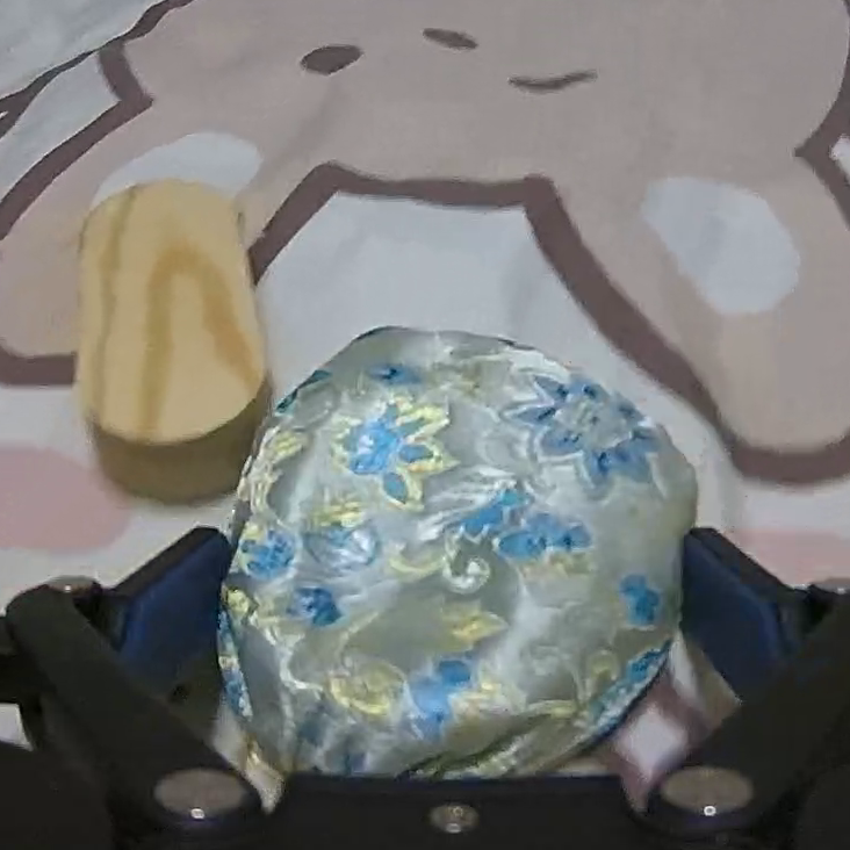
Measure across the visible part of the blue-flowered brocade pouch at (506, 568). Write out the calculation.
True size ≈ 6.8 cm
Opposite edges: (231, 534), (678, 590)
Size in the image = √((678 − 231)² + (590 − 534)²) = 450 px
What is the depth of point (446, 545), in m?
0.121
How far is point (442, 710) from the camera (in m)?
0.106
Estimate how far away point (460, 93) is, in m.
0.301
